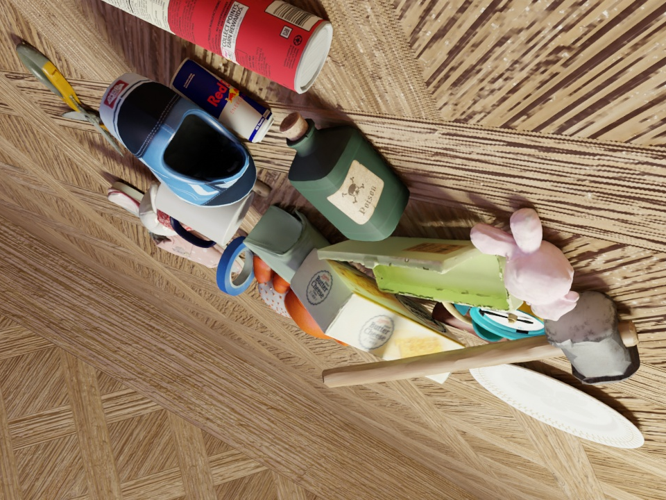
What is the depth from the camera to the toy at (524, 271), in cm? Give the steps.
Opposite edges: (484, 223), (555, 320)
Physical span parallel to the image plane ≈ 10.0 cm
Span in pixels = √((555 − 484)² + (320 − 223)²) = 120 px
Focal length ≈ 640 px
Distance = focal length × physical span ÷ span in pixels = 640 × 10.0 ÷ 120 = 53.3 cm
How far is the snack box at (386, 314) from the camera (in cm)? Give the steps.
Opposite edges: (304, 259), (461, 348)
Physical span parallel to the image plane ≈ 21.4 cm
Span in pixels = √((461 − 304)² + (348 − 259)²) = 180 px
Distance = focal length × physical span ÷ span in pixels = 640 × 21.4 ÷ 180 = 76.1 cm
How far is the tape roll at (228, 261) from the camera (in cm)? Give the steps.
Opposite edges: (236, 238), (236, 296)
Physical span parallel to the image plane ≈ 9.0 cm
Span in pixels = 296 − 238 = 58 px
Distance = focal length × physical span ÷ span in pixels = 640 × 9.0 ÷ 58 = 99.3 cm
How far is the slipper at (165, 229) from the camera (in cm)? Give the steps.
Opposite edges: (116, 181), (217, 266)
Physical span parallel to the image plane ≈ 23.2 cm
Span in pixels = √((217 − 116)² + (266 − 181)²) = 132 px
Distance = focal length × physical span ÷ span in pixels = 640 × 23.2 ÷ 132 = 112.5 cm
